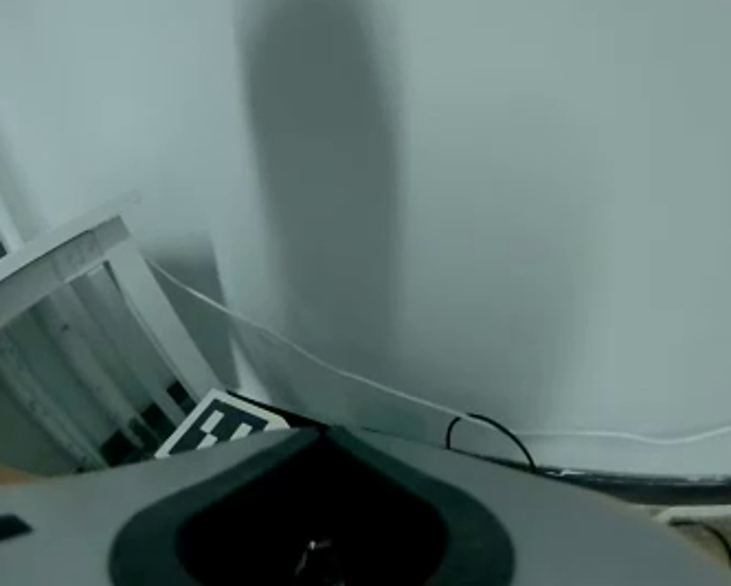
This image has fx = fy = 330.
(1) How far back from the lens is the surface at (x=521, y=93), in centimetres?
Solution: 27 centimetres
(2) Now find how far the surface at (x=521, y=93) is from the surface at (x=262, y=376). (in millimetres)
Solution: 786 millimetres
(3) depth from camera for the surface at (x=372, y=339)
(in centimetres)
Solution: 55 centimetres
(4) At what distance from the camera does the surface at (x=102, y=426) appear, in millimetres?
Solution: 846 millimetres
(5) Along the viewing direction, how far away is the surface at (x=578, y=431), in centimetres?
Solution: 47 centimetres
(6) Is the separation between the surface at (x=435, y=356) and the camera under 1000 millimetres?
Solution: yes
